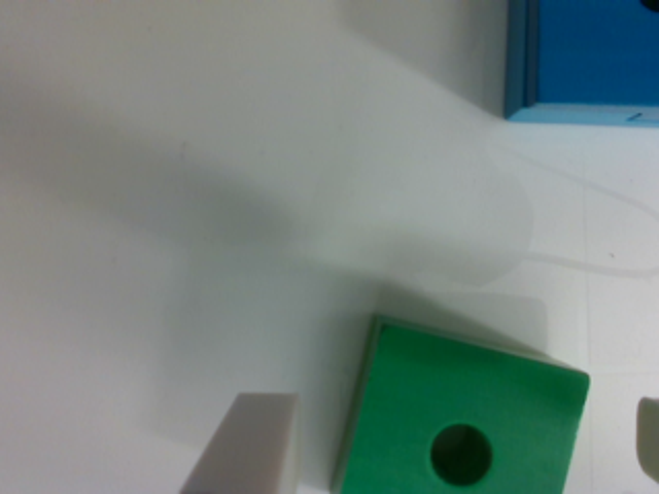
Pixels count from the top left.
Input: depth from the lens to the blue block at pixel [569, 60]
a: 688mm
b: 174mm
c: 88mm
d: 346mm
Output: b: 174mm
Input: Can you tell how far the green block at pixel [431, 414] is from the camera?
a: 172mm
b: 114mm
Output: a: 172mm
